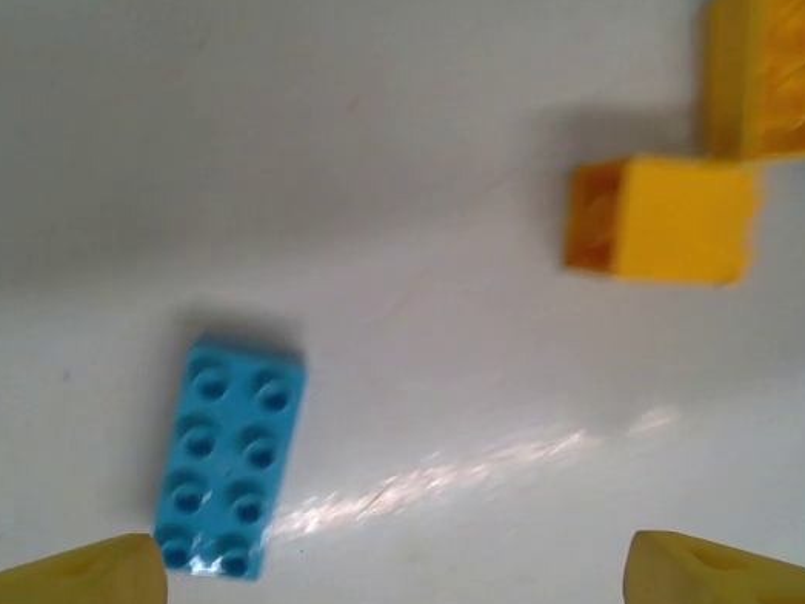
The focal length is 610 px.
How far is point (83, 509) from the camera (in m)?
0.178
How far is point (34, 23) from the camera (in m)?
0.152
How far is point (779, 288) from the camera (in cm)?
20.2
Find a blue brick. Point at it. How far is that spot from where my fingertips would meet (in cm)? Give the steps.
Where the fingertips would meet: pixel (394, 565), depth: about 9.4 cm
Blue brick: pixel (230, 456), depth: about 16.2 cm
Forward = object depth - fingertip depth = 16.2 - 9.4 = 6.8 cm
Right of the fingertips: about -4.3 cm
Down from the fingertips: about -0.4 cm
Distance = sqrt(forward^2 + right^2 + down^2) = sqrt(6.8^2 + (-4.3)^2 + (-0.4)^2) = 8.1 cm
